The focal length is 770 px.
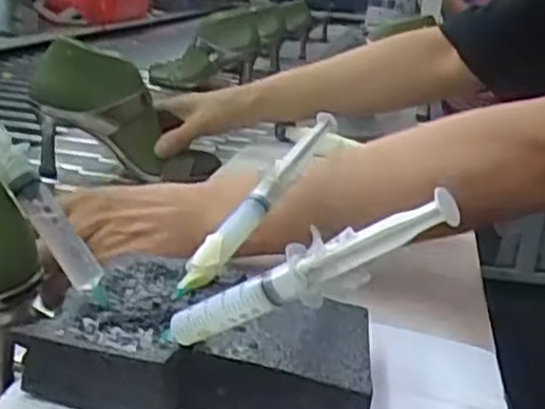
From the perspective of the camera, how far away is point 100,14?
8.853 ft

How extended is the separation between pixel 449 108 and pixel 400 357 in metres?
0.612

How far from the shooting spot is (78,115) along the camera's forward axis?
0.918 meters

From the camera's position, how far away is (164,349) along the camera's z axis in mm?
367

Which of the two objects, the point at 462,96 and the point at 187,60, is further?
the point at 187,60

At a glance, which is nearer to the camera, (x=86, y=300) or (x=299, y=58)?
(x=86, y=300)

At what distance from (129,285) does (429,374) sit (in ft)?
0.581

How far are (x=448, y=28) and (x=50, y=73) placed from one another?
486 millimetres

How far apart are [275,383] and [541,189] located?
0.250 metres

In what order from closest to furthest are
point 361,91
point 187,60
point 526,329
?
point 526,329 → point 361,91 → point 187,60

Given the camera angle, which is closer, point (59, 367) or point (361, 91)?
point (59, 367)

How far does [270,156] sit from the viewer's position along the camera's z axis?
89.2cm

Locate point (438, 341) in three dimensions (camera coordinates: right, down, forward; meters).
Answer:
(0.101, 0.083, 0.474)

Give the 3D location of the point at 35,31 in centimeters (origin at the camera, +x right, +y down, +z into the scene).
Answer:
(-75.1, -54.9, 243.7)

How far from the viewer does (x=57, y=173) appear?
37.04 inches

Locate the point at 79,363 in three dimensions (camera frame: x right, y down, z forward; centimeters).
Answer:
(-9.1, 7.5, 36.3)

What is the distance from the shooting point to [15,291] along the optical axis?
405mm

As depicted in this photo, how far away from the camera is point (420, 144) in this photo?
51.9cm

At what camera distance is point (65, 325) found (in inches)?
15.05

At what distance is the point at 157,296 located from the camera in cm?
42.8

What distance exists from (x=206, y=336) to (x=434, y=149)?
0.227m

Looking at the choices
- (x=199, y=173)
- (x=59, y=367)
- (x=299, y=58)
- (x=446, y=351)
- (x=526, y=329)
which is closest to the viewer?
(x=59, y=367)

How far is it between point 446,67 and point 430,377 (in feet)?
1.876
